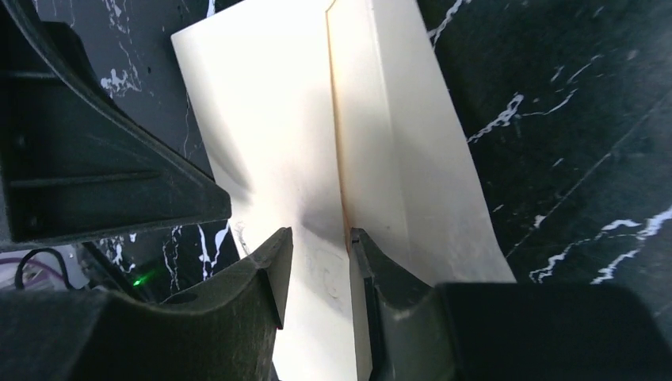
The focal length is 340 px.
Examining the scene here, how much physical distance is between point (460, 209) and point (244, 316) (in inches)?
3.17

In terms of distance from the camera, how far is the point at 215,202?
0.155 meters

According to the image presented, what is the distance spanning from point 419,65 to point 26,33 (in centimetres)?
13.3

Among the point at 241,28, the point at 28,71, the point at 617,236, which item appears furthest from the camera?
the point at 241,28

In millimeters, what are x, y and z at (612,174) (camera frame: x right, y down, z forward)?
(76, -5, 94)

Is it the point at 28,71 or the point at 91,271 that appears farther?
the point at 91,271

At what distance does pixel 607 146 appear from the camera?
0.303 feet

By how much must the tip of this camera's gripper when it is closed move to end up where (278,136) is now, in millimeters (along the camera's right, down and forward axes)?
(-19, -44, 7)

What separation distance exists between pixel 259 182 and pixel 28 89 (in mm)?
95

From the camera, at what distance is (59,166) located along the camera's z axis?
128 mm

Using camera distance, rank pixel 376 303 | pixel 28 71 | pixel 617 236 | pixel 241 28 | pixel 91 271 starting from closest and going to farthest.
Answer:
pixel 376 303 < pixel 617 236 < pixel 28 71 < pixel 241 28 < pixel 91 271

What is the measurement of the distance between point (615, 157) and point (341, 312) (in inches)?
5.12

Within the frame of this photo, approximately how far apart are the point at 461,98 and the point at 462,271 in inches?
2.49

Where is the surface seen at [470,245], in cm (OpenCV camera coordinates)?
(4.8, 1.9, 12.4)

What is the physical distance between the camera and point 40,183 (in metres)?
0.122

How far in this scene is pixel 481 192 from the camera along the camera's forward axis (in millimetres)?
116

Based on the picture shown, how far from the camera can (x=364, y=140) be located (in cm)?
13.1

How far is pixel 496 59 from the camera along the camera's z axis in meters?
0.100

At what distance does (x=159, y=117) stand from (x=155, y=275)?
166 millimetres

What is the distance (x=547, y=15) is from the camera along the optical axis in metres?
0.090

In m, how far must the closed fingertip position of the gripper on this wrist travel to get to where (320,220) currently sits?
0.012

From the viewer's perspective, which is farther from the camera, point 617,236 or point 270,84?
point 270,84

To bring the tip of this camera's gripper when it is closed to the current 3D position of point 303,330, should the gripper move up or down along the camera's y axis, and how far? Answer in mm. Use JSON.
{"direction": "down", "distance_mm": 62}

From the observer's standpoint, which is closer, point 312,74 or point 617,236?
point 617,236

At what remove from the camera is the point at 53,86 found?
0.405 feet

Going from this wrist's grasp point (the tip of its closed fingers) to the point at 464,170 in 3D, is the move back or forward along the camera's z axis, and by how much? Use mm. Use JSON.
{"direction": "back", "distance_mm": 34}

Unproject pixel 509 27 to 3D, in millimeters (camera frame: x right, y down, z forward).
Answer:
(49, -47, 95)
